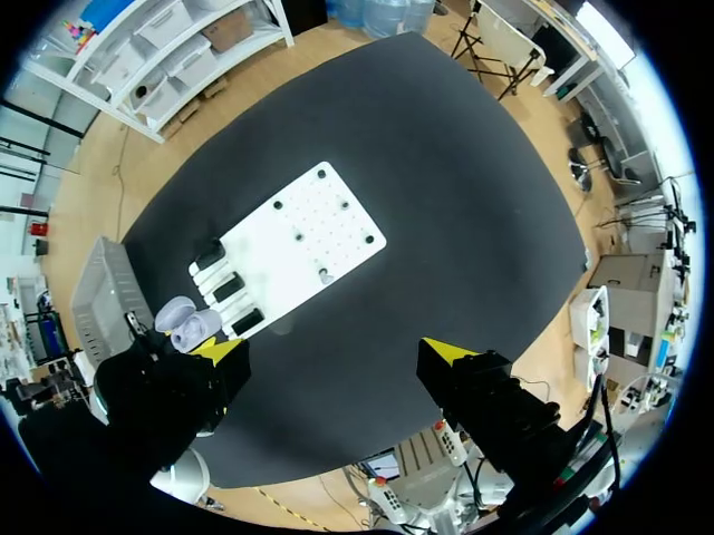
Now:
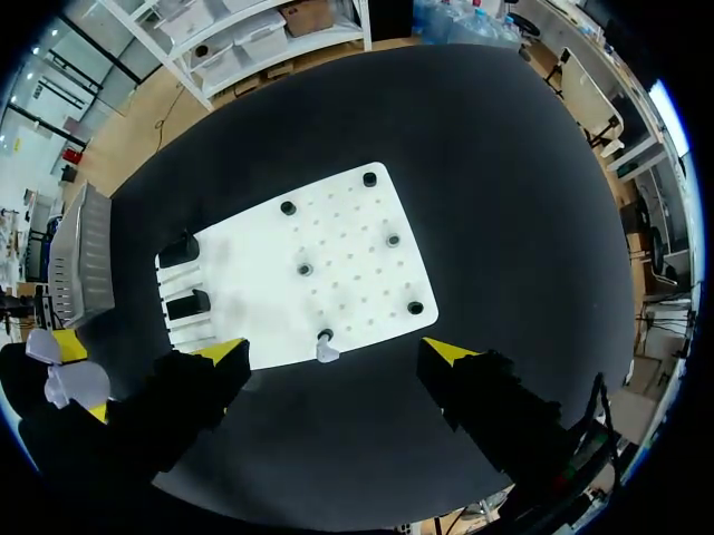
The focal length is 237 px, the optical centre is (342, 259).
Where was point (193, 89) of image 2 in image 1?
[141, 128]
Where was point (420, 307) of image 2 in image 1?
[371, 238]
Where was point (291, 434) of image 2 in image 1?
[322, 354]
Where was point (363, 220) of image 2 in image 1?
[324, 199]
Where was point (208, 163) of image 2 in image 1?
[207, 191]
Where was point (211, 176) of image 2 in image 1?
[214, 200]
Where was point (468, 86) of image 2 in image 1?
[374, 83]
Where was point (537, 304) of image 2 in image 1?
[456, 219]
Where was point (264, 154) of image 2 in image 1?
[249, 175]
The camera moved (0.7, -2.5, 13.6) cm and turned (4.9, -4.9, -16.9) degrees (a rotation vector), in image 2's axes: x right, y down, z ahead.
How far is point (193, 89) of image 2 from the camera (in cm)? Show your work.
In image 1: (141, 128)
Lens distortion: too large to triangulate
Depth by eye ≈ 95.5 cm
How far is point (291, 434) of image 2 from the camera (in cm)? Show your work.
In image 1: (322, 354)
Lens distortion: too large to triangulate
Depth by eye ≈ 20.0 cm
